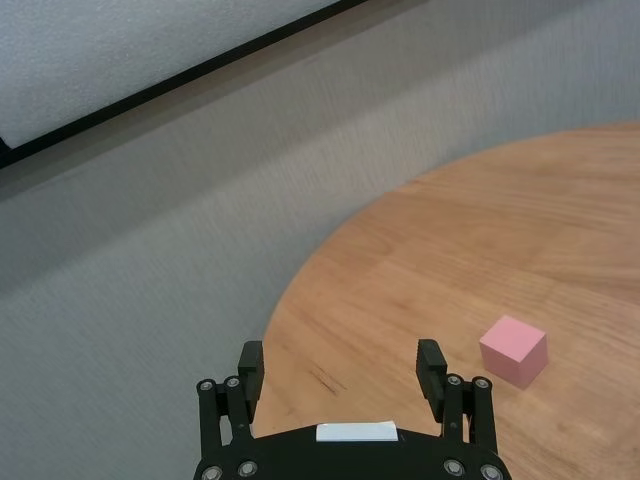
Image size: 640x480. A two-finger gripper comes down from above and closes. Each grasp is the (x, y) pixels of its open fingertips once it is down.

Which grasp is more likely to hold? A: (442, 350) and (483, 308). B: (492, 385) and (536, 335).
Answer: B

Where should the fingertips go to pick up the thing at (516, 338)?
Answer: [[474, 353], [559, 372]]

